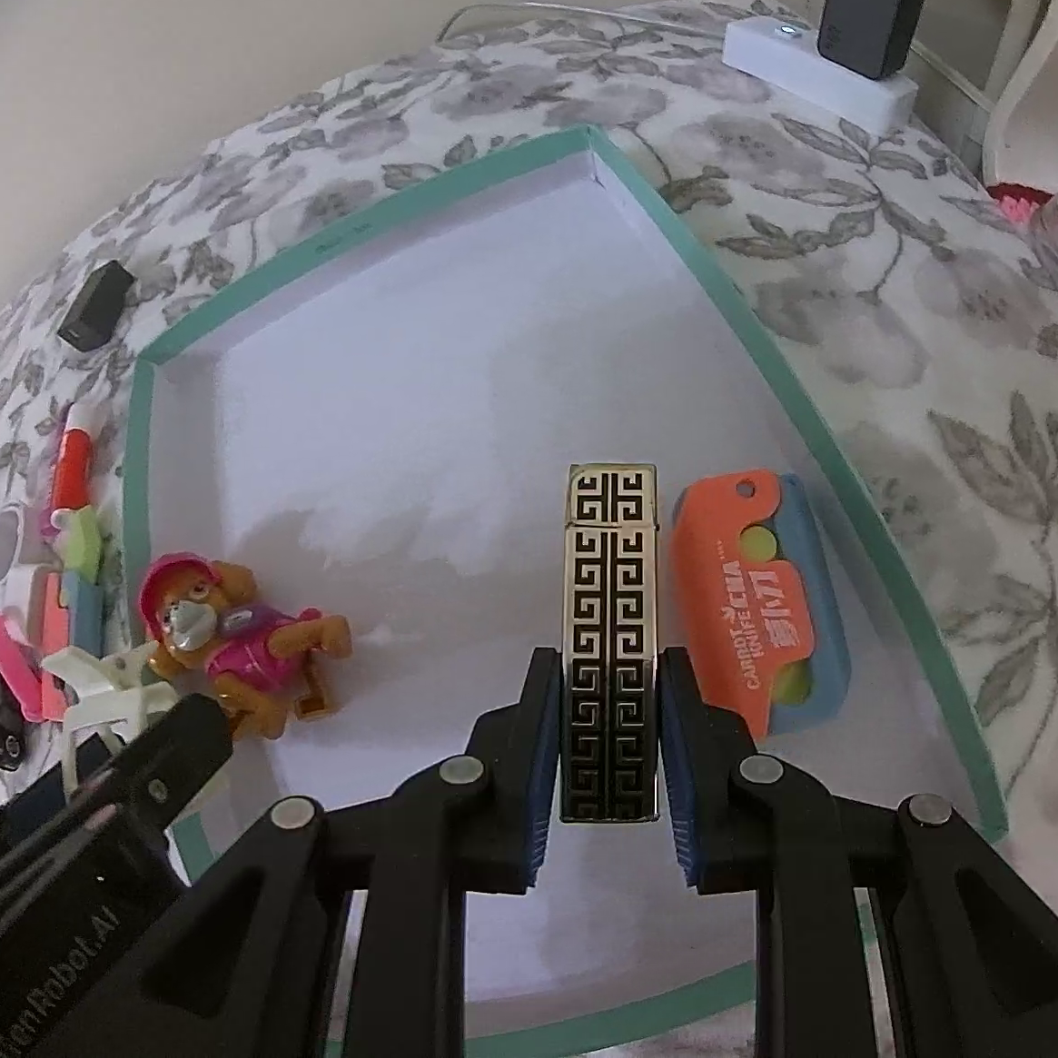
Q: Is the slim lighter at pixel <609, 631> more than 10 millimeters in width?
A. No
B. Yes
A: B. Yes
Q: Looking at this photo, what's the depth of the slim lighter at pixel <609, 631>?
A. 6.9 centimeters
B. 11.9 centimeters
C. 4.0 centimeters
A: B. 11.9 centimeters
